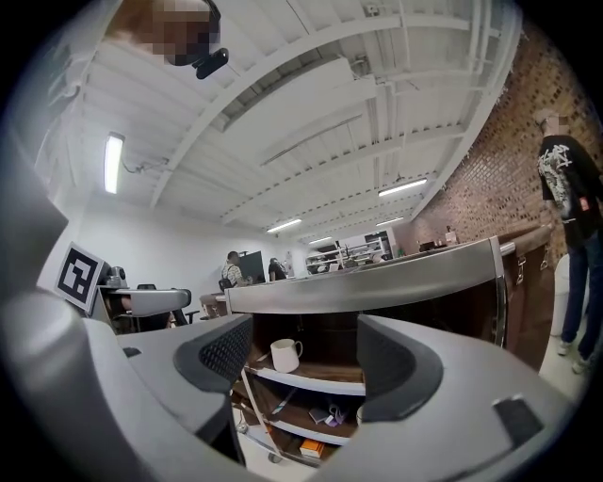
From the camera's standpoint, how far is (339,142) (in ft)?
6.484

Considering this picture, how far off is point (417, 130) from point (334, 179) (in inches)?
75.34

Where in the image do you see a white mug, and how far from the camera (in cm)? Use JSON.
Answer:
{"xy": [285, 353], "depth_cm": 38.4}

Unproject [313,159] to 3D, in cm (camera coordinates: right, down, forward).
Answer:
(18.0, -144.2, 230.0)

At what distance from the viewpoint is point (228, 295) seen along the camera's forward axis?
0.440 meters

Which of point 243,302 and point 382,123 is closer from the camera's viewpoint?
point 243,302

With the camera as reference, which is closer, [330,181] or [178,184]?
[178,184]

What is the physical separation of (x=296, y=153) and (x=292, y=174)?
549mm

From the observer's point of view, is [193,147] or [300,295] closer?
[300,295]

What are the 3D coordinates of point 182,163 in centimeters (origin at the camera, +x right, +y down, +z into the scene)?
(-185.6, -120.3, 163.5)

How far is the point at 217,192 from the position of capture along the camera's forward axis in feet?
8.523

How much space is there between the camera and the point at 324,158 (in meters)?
2.310

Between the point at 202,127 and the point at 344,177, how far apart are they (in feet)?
9.057

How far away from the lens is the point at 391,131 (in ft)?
5.761

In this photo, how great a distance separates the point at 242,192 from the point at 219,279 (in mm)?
2242

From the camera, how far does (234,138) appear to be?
4.311 feet

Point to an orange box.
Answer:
(310, 450)

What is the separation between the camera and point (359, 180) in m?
3.149

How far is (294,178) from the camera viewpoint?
2701 millimetres
